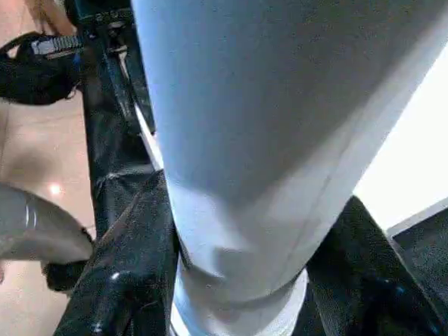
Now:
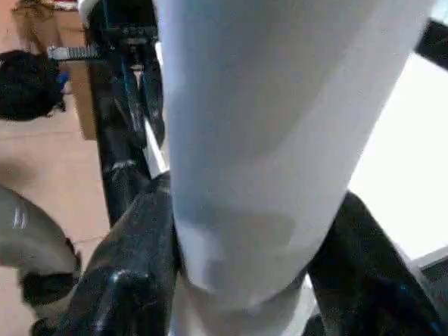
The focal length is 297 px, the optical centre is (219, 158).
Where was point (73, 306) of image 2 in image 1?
on the gripper
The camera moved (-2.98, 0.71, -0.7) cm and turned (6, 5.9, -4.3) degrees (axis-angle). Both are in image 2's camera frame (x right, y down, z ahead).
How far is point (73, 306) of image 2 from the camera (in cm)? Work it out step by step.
Match in image 1: it moves with the camera, so can't triangulate
Depth ~ 5.3 cm
